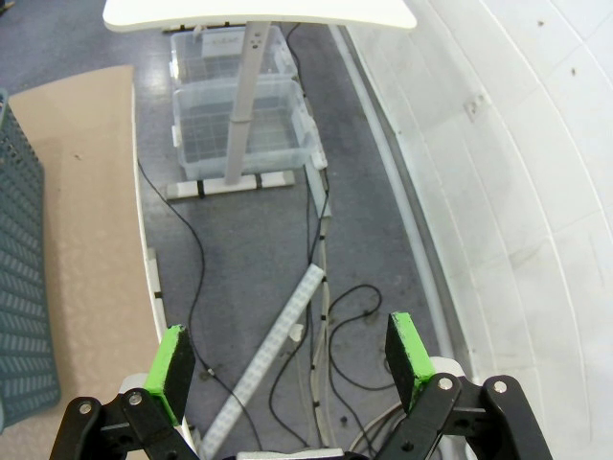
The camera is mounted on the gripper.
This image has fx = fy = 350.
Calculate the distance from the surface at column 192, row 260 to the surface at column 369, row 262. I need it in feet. 2.2
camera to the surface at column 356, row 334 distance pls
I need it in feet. 4.1
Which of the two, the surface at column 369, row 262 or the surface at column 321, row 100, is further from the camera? surface at column 321, row 100
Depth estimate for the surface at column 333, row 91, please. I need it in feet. 5.3
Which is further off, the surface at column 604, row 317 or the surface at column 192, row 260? surface at column 192, row 260
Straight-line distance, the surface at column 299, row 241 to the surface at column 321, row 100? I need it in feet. 2.4
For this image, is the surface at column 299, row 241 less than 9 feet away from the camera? Yes
